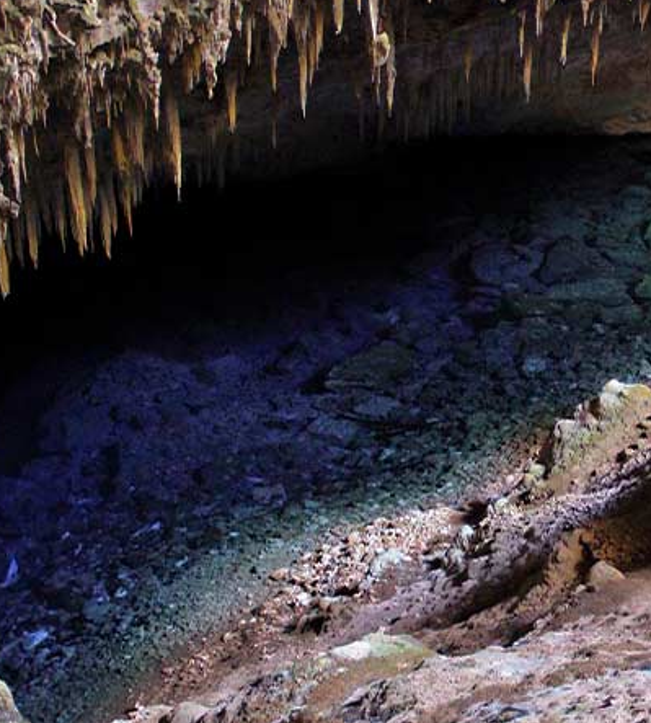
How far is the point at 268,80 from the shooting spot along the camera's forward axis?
8619 mm

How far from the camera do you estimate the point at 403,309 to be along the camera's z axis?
9.81 meters

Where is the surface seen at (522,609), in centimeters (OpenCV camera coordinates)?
(95, 119, 514)

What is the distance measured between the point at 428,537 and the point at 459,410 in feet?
5.59

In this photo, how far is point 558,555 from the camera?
5.32 meters

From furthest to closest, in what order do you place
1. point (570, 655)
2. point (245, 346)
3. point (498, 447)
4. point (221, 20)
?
point (245, 346)
point (498, 447)
point (221, 20)
point (570, 655)

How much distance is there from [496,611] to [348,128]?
23.3ft

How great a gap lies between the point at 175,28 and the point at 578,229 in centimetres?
583

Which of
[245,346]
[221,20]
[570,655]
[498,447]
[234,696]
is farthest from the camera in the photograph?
[245,346]

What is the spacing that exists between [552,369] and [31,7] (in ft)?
17.0

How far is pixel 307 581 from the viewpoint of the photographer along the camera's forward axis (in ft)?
22.0

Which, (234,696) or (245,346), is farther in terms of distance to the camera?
(245,346)

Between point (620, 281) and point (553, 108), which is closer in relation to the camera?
point (620, 281)

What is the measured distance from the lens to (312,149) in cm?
1158

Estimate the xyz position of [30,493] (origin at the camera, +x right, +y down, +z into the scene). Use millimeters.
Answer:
(-2250, 1007, 8042)

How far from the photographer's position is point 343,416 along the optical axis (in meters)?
8.55

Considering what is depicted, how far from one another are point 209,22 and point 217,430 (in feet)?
11.9

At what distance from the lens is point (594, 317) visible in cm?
930

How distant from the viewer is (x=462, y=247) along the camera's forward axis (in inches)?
418

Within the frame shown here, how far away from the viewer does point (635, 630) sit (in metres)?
4.17

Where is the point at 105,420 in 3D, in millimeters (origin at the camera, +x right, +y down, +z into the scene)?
(-1816, 485, 8725)

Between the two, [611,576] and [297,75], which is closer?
[611,576]

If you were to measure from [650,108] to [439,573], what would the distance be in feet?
24.9
